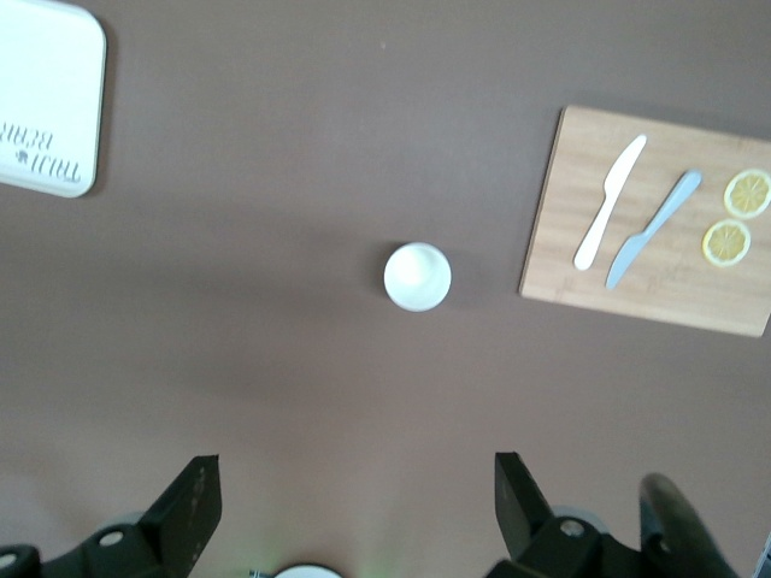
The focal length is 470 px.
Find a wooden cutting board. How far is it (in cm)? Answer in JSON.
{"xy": [670, 285], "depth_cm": 60.4}
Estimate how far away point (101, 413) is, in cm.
66.7
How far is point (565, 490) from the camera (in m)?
0.68
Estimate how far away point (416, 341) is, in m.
0.64
